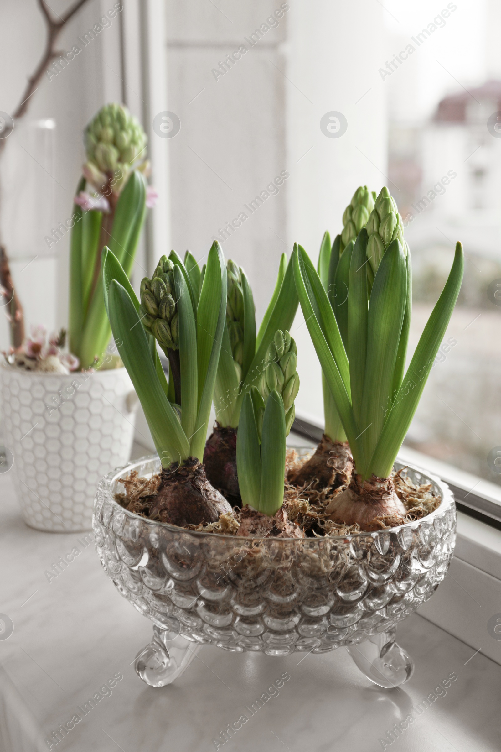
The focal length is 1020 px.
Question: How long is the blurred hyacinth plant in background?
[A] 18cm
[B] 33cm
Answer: [A] 18cm

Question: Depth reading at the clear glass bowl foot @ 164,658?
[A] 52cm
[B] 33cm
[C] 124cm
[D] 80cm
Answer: [A] 52cm

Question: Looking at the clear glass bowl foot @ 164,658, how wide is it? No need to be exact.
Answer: 3cm.

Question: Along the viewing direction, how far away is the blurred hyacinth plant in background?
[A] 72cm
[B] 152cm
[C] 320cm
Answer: [A] 72cm

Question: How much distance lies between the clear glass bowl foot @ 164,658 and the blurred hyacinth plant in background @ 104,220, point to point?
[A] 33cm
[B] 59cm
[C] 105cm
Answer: [A] 33cm

